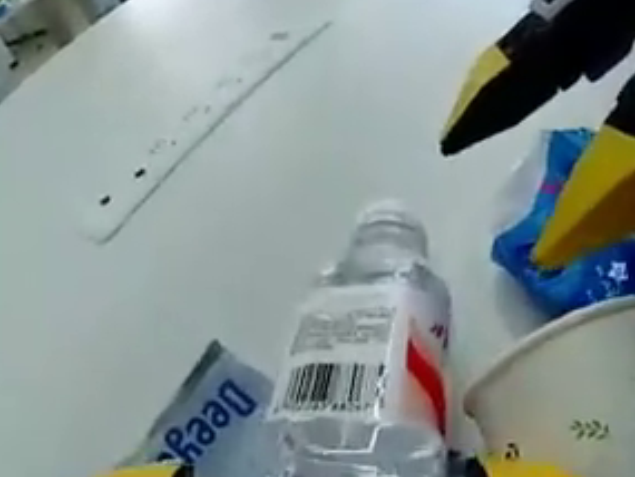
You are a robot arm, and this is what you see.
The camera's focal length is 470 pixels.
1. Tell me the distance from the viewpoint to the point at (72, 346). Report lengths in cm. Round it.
24 centimetres
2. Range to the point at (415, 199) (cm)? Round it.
24 centimetres
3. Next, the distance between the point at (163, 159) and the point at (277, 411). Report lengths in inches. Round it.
10 inches
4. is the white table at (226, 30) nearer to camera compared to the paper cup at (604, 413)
No
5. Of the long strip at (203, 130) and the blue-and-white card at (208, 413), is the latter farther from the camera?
No
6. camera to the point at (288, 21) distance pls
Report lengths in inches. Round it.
18 inches
